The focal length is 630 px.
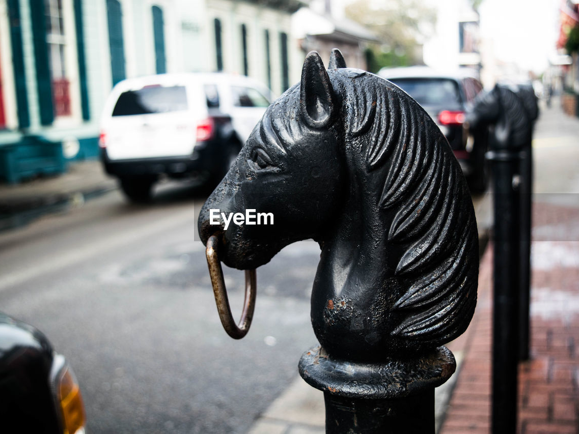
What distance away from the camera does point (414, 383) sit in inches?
44.8

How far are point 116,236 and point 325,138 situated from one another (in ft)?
25.0

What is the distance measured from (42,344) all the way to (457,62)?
34842mm

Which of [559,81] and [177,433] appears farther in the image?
[559,81]

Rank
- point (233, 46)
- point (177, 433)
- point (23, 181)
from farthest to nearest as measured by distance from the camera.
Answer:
point (233, 46), point (23, 181), point (177, 433)

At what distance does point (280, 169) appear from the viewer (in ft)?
3.63

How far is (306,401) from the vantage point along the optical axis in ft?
11.7

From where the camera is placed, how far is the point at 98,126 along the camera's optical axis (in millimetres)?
17316

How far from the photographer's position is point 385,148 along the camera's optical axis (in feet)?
3.42

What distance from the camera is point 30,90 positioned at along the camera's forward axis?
15124 millimetres

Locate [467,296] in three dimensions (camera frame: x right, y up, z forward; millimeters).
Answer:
(318, -142, 1130)

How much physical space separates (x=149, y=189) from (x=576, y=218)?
23.3ft

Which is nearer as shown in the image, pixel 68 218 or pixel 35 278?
pixel 35 278

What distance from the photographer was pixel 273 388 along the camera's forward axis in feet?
12.6

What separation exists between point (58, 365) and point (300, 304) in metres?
3.11

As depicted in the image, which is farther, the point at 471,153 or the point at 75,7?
the point at 75,7

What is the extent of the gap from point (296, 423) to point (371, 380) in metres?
2.32

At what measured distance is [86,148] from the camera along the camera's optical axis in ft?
54.8

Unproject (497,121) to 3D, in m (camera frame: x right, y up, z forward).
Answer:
(1.11, 0.51, 3.37)

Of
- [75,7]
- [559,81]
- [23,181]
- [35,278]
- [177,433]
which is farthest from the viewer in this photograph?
[559,81]

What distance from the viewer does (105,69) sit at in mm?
17315

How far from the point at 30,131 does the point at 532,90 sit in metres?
13.7

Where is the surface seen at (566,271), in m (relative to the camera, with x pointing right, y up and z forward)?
(2.44, -0.48, 5.56)
